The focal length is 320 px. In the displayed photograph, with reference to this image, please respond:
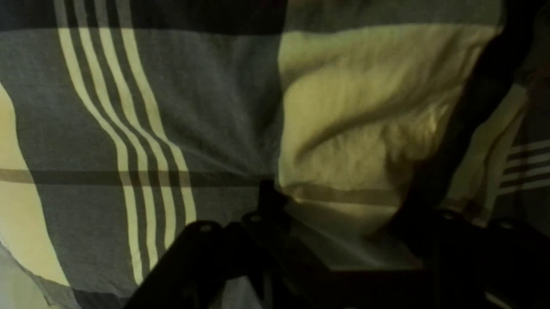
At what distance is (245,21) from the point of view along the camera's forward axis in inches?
4.87

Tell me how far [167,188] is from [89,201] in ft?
0.174

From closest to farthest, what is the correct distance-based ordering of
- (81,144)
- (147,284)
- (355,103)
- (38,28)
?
(147,284) < (355,103) < (38,28) < (81,144)

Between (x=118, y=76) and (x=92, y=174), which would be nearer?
(x=118, y=76)

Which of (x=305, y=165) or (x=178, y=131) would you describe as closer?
(x=305, y=165)

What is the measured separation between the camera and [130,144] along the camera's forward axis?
165 mm

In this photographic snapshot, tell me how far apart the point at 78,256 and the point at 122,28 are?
5.76 inches

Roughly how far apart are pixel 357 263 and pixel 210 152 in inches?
3.27

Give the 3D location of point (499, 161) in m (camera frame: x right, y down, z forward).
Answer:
(0.090, 0.002, 0.127)

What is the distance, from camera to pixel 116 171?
174mm

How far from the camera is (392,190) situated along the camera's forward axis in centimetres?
12.5

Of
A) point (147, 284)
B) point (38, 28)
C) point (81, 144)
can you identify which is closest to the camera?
point (147, 284)

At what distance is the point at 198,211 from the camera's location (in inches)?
6.66

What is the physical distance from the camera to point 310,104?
0.121 m

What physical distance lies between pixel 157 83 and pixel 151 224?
3.25 inches

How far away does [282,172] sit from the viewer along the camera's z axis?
0.441ft

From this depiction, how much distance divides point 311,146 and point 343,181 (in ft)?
0.062

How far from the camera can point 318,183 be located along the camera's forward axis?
12.9 cm

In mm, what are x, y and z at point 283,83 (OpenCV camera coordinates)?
(3, -29, 125)

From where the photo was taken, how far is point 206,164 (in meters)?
0.158

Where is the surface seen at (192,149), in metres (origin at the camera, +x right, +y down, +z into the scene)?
(-0.041, -0.004, 0.154)

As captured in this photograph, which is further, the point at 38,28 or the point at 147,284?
the point at 38,28

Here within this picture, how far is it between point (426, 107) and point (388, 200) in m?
0.038
